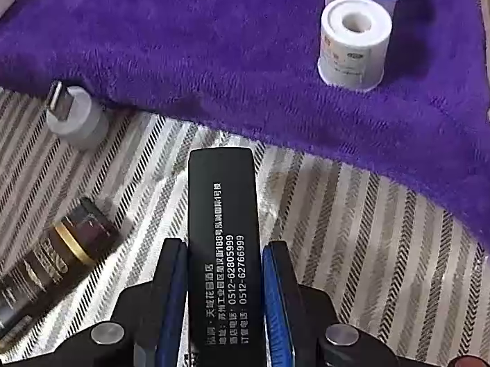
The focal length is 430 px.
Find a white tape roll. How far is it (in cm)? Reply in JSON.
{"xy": [355, 44], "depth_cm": 15.5}
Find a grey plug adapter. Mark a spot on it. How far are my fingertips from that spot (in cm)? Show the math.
Where the fingertips would meet: at (228, 260), depth ~ 12.9 cm
Grey plug adapter: at (76, 120), depth ~ 17.2 cm
Forward = object depth - fingertip depth = 17.2 - 12.9 = 4.3 cm
Right of the fingertips ~ -6.3 cm
Down from the fingertips ~ -4.6 cm
Straight-line distance = sqrt(forward**2 + right**2 + down**2) = sqrt(4.3**2 + (-6.3)**2 + (-4.6)**2) = 8.9 cm
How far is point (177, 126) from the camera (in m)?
0.188
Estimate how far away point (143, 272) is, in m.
0.158
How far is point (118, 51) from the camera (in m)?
0.165
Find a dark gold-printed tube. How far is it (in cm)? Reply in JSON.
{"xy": [45, 272], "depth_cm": 15.3}
